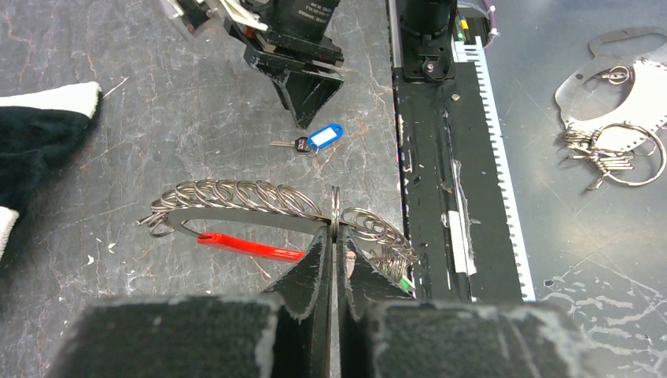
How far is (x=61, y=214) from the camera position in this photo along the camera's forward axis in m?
0.395

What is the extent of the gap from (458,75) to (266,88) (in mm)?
262

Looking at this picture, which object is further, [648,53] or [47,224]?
[648,53]

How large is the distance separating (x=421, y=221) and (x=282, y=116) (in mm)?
221

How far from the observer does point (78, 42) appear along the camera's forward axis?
1.631 feet

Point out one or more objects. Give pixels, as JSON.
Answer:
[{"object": "red tag", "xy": [252, 246]}, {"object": "keyring", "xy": [236, 201]}]

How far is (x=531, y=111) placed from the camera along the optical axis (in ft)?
1.443

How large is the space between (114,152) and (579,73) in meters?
0.619

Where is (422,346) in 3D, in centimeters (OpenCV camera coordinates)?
(0.8, 1.4, 3.1)

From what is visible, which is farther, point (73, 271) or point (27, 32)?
point (27, 32)

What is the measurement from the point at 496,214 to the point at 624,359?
17.8 centimetres

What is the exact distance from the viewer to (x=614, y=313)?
13.52 inches

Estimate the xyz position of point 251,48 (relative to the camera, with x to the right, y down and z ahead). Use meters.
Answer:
(-0.074, -0.120, 0.286)

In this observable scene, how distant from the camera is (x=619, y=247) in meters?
0.369

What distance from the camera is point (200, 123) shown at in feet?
1.447

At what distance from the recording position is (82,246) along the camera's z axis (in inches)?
14.97

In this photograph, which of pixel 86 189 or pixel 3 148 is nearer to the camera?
pixel 3 148

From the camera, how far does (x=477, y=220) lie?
1.256 ft
